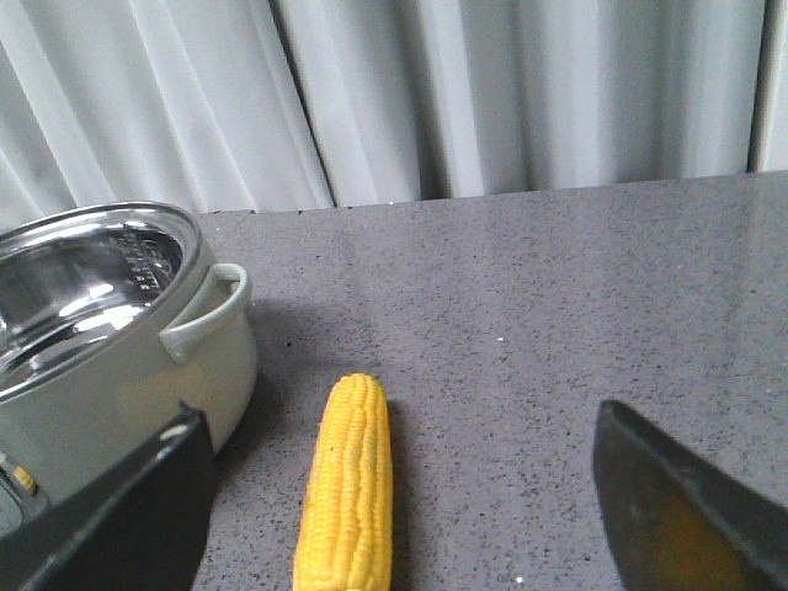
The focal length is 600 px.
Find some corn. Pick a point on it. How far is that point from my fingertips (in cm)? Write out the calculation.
Where the fingertips would meet: at (402, 446), depth: about 11.7 cm
Corn: at (347, 486), depth: about 32.1 cm
Ahead = object depth - fingertip depth = 32.1 - 11.7 = 20.4 cm
Right of the fingertips: about -2.8 cm
Down from the fingertips: about 7.7 cm
Straight-line distance = sqrt(ahead^2 + right^2 + down^2) = sqrt(20.4^2 + (-2.8)^2 + 7.7^2) = 22.0 cm
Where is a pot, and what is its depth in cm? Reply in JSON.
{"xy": [99, 345], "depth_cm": 32.2}
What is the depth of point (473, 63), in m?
0.622
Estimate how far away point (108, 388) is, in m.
0.330
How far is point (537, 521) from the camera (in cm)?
33.7
